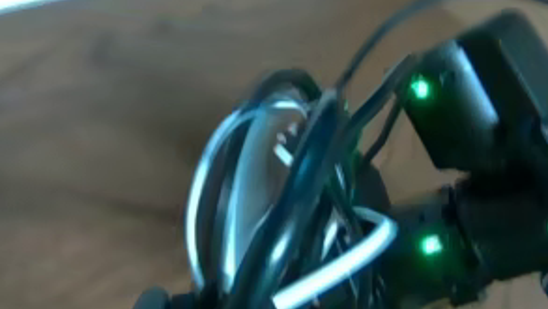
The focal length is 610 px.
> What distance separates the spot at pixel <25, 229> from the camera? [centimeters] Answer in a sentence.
Looking through the camera, the spot at pixel <25, 229> is about 47.9 cm away.
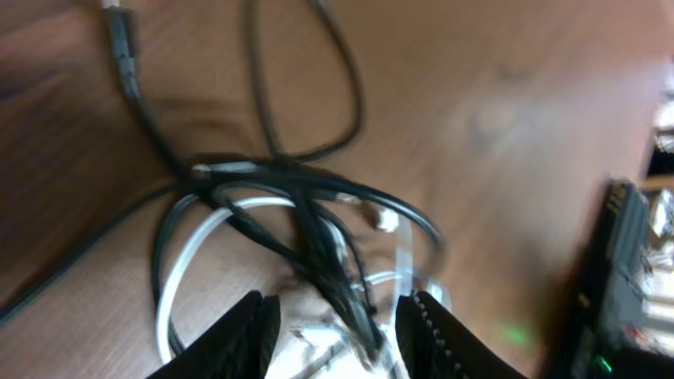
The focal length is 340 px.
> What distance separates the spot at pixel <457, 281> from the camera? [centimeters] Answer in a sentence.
Looking through the camera, the spot at pixel <457, 281> is about 25.2 cm away.
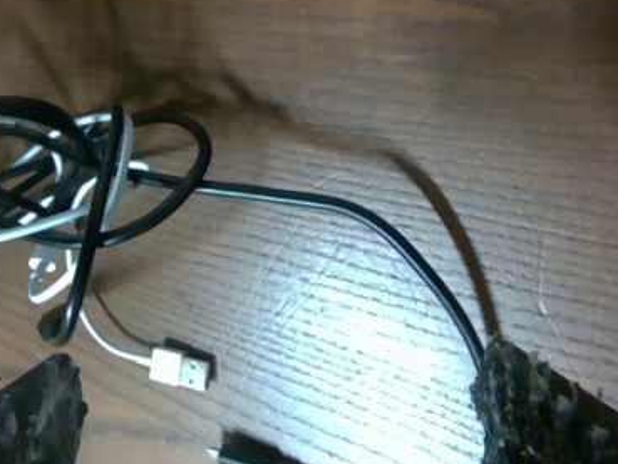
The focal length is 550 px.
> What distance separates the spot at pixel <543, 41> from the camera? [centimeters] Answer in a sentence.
Looking through the camera, the spot at pixel <543, 41> is about 15.3 cm away.
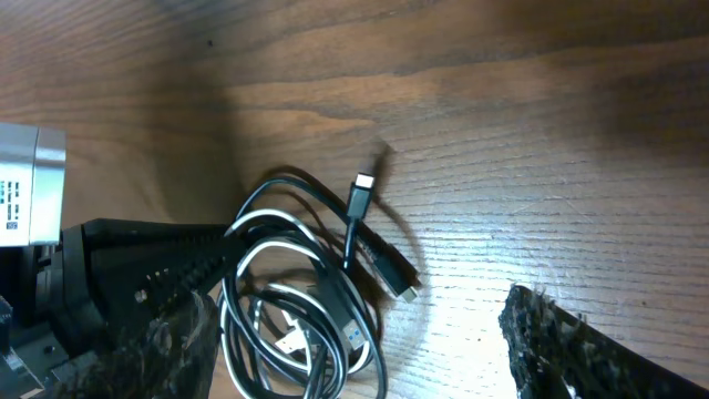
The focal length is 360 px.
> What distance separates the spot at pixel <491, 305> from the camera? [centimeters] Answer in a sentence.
Looking through the camera, the spot at pixel <491, 305> is about 16.7 cm away.
